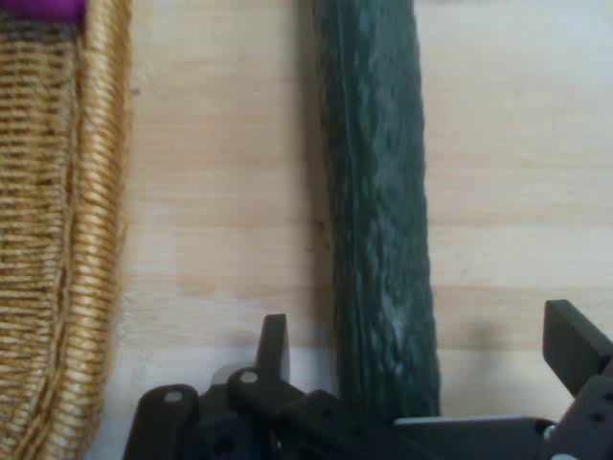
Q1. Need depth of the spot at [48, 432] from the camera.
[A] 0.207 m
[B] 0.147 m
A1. [A]

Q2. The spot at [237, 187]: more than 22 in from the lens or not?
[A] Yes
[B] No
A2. [B]

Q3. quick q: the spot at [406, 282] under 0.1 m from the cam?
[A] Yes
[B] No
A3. [B]

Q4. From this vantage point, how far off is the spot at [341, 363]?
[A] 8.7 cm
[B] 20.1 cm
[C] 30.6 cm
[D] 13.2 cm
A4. [B]

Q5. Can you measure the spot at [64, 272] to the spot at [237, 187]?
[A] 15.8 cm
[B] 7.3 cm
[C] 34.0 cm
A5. [B]

